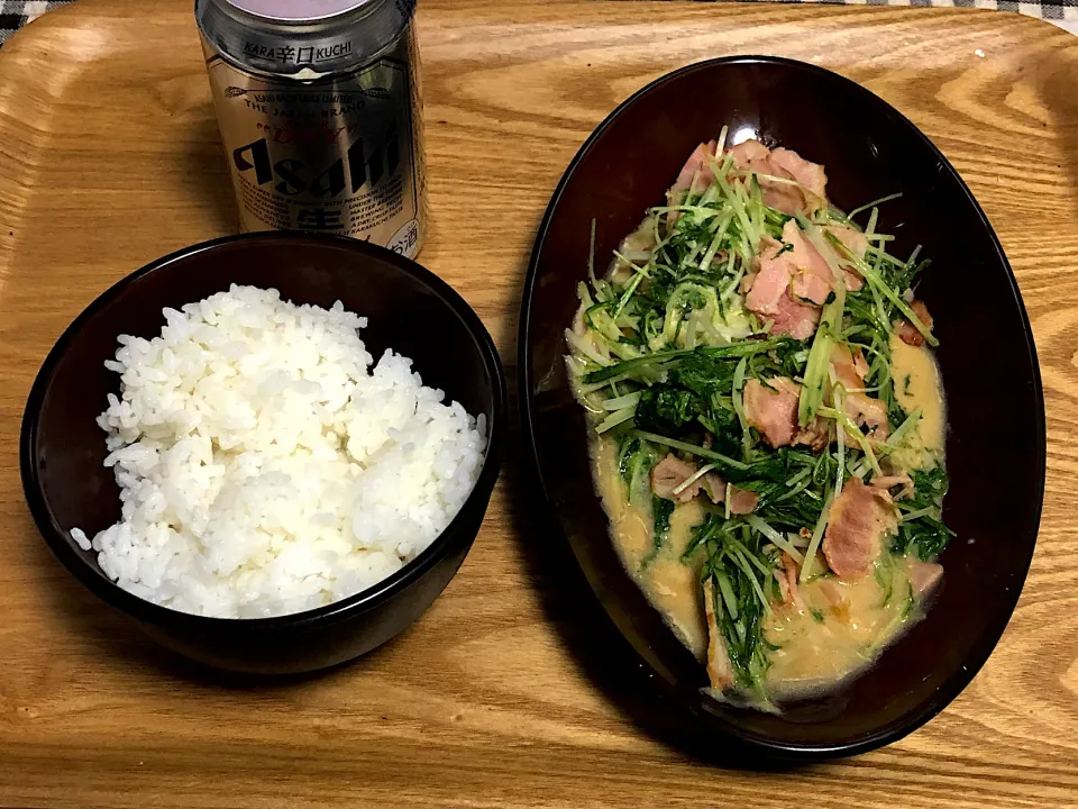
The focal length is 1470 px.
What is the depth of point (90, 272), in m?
0.53
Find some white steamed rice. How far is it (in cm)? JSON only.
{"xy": [274, 461], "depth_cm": 45.2}
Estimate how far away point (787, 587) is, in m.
0.48
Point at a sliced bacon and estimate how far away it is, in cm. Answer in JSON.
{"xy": [715, 644], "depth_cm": 45.2}
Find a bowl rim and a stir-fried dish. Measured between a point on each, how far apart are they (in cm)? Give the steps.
Bowl rim: at (556, 520), depth ≈ 45.5 cm
Stir-fried dish: at (764, 423), depth ≈ 49.4 cm
Gap in the image plane ≈ 7.7 cm
Depth gap = 49.4 − 45.5 = 3.9 cm
Straight-line distance = √(gap in the image plane² + depth gap²) = √(7.7² + 3.9²) = 8.6 cm
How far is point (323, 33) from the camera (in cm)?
43.9
